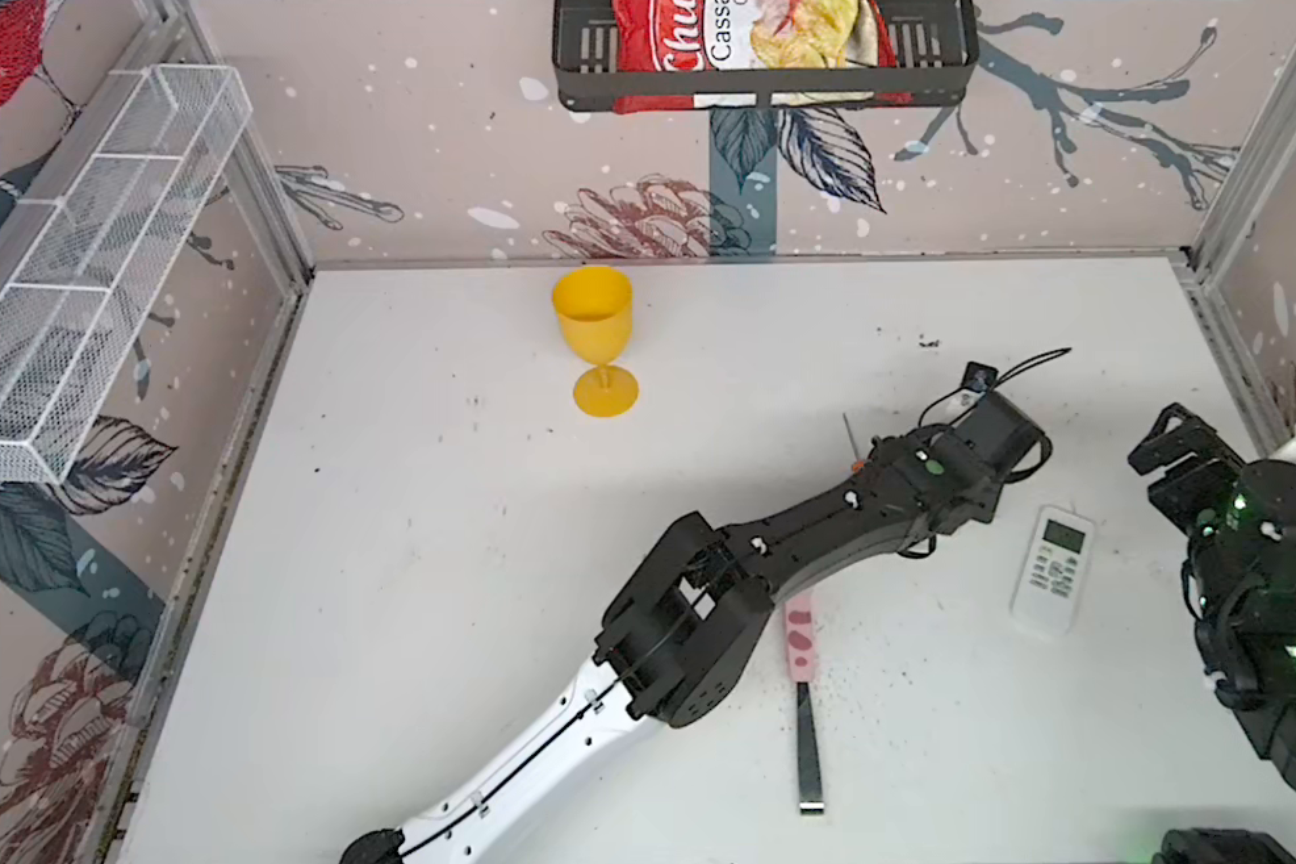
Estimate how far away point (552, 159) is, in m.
1.172
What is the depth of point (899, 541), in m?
0.754
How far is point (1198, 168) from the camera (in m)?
1.183
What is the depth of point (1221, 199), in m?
1.204
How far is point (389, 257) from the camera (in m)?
1.272
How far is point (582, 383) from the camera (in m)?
1.115
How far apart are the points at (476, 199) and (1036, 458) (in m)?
0.744
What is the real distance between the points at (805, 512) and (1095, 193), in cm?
72.9
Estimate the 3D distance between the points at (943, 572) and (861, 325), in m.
0.338
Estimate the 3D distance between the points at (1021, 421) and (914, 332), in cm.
36.0
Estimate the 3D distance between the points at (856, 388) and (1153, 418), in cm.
33.4
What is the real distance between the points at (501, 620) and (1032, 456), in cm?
51.5
